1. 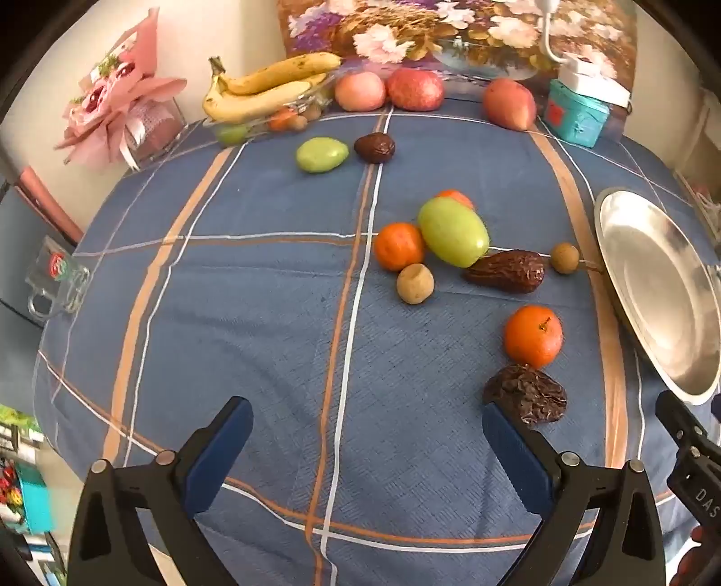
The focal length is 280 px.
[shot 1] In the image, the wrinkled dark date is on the right.
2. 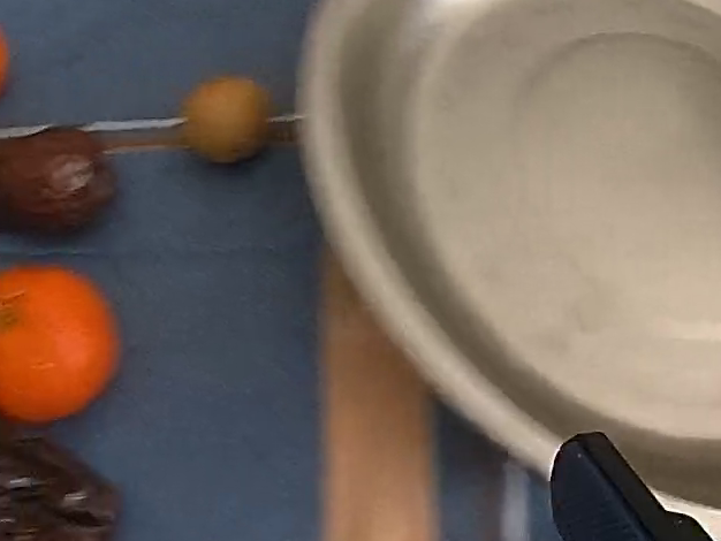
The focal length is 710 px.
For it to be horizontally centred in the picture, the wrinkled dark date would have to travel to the right.
